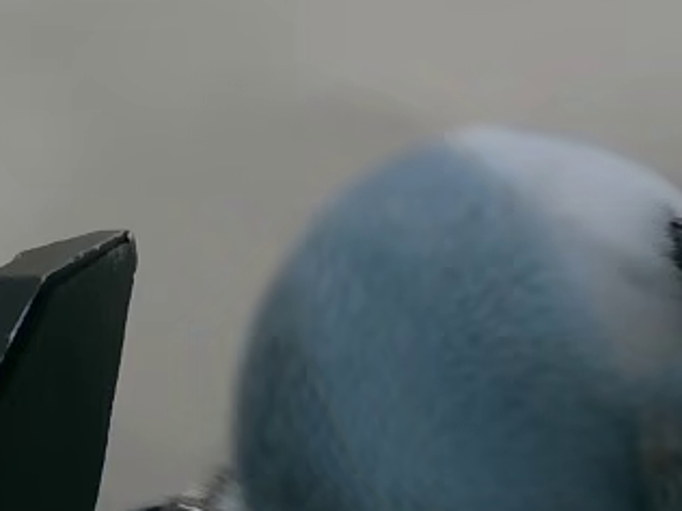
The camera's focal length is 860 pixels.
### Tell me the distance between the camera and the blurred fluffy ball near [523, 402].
3.5 in

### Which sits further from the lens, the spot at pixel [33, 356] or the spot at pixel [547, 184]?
the spot at pixel [547, 184]

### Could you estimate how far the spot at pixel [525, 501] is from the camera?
3.5 in

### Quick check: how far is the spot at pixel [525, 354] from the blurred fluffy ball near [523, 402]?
0.2 in

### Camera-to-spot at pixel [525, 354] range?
3.4 in

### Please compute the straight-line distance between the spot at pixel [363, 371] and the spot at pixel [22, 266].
1.5 in

